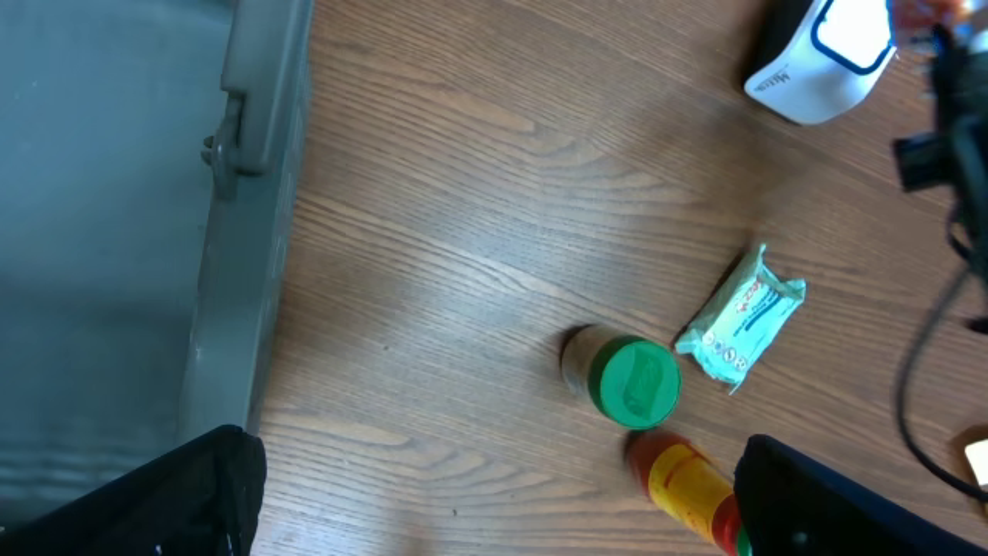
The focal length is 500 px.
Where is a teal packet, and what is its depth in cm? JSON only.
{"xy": [732, 331], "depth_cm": 44.2}
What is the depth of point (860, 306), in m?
0.509
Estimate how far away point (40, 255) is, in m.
0.350
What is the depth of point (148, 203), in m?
0.363
